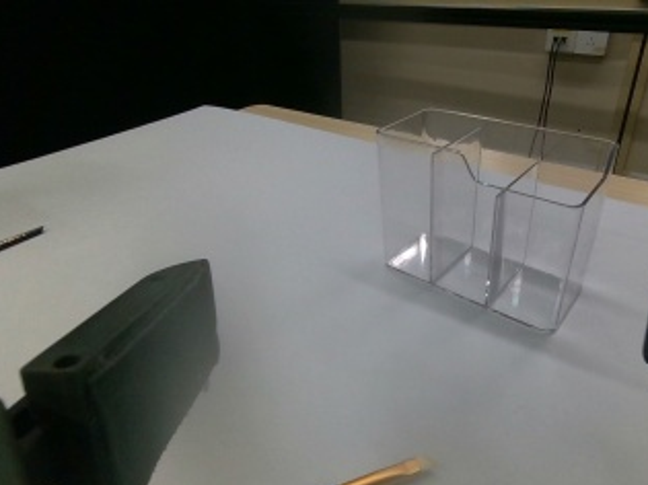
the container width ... 12.8 cm
